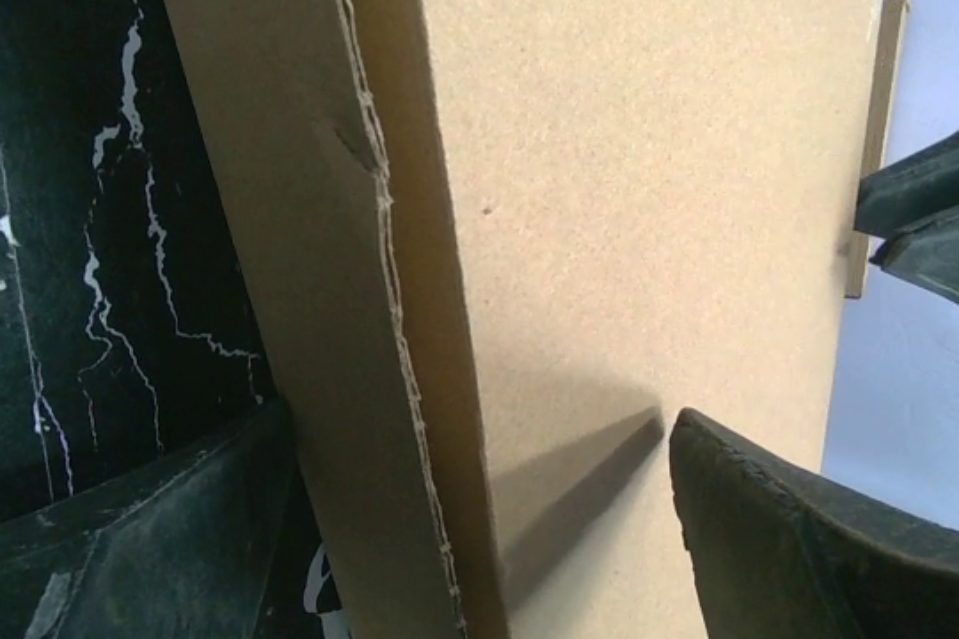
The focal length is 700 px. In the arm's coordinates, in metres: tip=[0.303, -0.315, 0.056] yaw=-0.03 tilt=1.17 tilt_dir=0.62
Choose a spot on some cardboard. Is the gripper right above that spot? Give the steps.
Cardboard: pixel (537, 151)
Where the gripper would land: (477, 423)
Error right in the image ≈ -0.026 m (measured parallel to the ground, though from here the point appears right of the landing spot)
Error up in the image ≈ 0.057 m
Image right, in the arm's axes = (cos(yaw), sin(yaw)) = (cos(-0.03), sin(-0.03)) = (1.000, -0.030)
Image up, in the arm's axes = (-sin(yaw), cos(yaw)) = (0.030, 1.000)
Move = error right × image right + error up × image up = -0.026 × (1.000, -0.030) + 0.057 × (0.030, 1.000) = (-0.024, 0.058) m
New position = tip + move = (0.303, -0.315) + (-0.024, 0.058) = (0.279, -0.257) m
Length of the move = √((-0.024)² + 0.058²) = 0.063 m
Lined up (within 0.02 m)? 0.063 ≥ 0.02, so no
